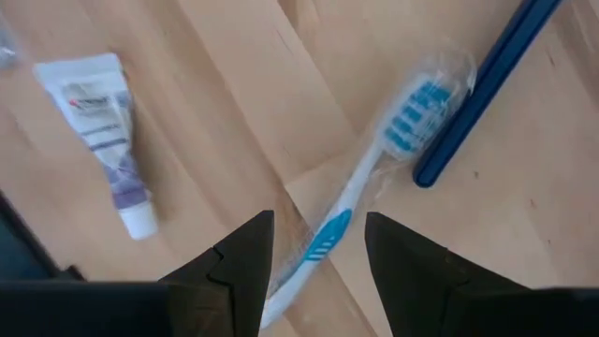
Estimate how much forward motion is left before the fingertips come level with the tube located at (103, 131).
5.7 cm

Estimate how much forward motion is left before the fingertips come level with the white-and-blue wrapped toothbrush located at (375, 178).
4.0 cm

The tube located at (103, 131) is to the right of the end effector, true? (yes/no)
no

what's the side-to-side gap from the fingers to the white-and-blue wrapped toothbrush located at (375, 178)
right 2.7 cm

